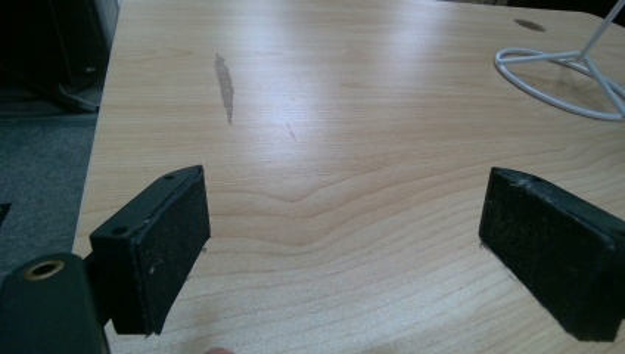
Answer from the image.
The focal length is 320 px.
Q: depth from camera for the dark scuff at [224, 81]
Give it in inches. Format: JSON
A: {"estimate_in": 8.8}
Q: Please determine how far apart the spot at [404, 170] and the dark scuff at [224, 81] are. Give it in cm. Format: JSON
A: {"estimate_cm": 13.7}
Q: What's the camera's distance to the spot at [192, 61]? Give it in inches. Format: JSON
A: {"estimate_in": 9.3}
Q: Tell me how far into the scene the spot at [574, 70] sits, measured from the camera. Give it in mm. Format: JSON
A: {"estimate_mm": 372}
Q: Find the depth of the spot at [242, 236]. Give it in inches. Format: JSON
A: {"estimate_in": 5.4}
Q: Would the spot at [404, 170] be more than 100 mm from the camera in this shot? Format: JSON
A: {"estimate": true}
